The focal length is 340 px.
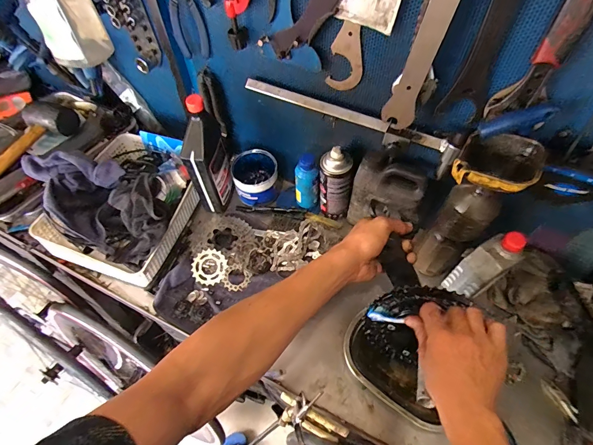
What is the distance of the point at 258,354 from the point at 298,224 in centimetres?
40.1

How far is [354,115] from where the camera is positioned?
0.583 metres

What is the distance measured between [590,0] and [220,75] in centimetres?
55.9

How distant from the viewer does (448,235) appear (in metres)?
0.570

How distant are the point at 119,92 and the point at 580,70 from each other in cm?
92.5

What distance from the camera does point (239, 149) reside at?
0.795 m

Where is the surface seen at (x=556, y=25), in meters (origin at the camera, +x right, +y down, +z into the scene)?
(0.285, -0.216, 0.370)

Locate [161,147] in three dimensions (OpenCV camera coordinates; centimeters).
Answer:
(-32.4, -17.9, 80.8)

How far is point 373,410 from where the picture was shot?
0.555 m

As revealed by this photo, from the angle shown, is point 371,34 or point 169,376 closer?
point 169,376

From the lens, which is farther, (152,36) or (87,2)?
(152,36)

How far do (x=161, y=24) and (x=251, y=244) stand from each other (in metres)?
0.459

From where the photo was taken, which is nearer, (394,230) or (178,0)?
(394,230)

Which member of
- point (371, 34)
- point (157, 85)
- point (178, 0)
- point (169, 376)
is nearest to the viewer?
point (169, 376)

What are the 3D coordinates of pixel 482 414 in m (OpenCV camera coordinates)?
(0.198, 0.205, 0.360)

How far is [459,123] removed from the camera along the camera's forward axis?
1.697 ft

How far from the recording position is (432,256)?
623 mm

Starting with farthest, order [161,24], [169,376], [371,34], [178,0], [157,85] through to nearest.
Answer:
[157,85]
[161,24]
[178,0]
[371,34]
[169,376]

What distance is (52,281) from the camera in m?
1.007

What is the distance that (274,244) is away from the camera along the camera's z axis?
28.09 inches

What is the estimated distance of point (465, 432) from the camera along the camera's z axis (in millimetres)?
358

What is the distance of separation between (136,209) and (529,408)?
2.521 feet

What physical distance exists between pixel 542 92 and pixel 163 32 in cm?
64.4
